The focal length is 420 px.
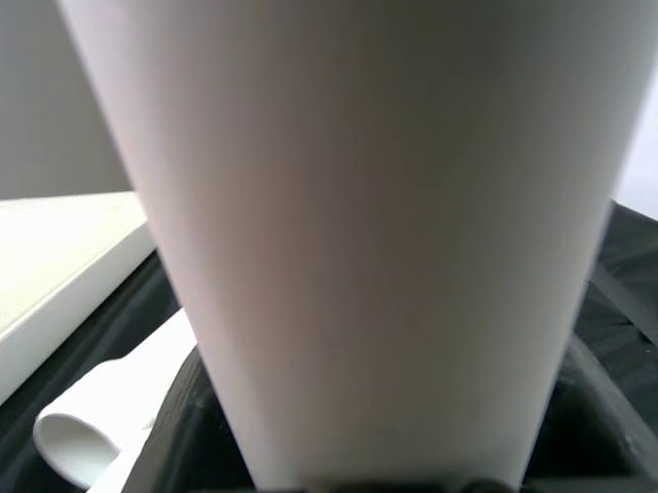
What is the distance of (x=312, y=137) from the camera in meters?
0.04

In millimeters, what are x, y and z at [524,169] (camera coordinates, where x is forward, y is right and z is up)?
(41, 19, 7)

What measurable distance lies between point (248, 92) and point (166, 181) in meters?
0.01

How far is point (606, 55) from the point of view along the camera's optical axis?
0.125 feet

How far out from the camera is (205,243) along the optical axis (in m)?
0.05

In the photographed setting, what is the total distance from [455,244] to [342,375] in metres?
0.02

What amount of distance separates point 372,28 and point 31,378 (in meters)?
0.31

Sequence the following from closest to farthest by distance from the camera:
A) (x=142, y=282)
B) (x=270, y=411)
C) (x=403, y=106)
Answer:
(x=403, y=106) → (x=270, y=411) → (x=142, y=282)

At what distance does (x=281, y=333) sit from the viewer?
49 millimetres

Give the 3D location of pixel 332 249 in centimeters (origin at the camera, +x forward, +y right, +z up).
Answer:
(4.3, 0.0, -0.1)

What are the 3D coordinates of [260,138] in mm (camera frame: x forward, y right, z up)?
(38, -6, 10)

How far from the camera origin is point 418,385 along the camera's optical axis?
52 mm

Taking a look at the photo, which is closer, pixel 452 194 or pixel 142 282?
pixel 452 194

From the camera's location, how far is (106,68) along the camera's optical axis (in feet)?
0.14

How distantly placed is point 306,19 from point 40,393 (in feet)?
0.95

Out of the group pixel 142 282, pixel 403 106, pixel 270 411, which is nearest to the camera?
pixel 403 106

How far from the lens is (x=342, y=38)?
3.4cm

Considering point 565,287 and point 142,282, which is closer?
point 565,287

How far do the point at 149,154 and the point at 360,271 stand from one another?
0.084 ft

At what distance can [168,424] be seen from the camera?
6.1cm

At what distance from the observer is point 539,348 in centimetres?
5.5

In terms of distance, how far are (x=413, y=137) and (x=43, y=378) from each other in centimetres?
30.2
